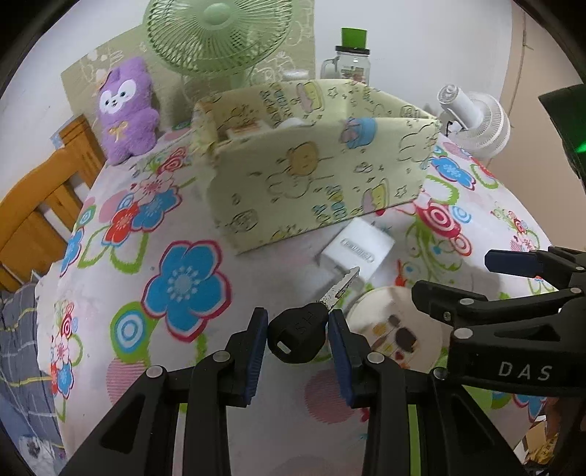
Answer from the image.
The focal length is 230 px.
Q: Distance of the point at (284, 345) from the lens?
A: Approximately 11.5 centimetres.
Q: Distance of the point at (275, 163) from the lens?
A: Approximately 12.1 centimetres.
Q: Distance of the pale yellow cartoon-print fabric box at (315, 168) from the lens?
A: Approximately 13.5 centimetres.
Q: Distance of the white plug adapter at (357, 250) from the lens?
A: Approximately 15.5 centimetres.
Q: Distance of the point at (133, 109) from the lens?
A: Approximately 26.5 centimetres.
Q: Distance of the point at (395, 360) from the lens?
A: Approximately 12.4 centimetres.
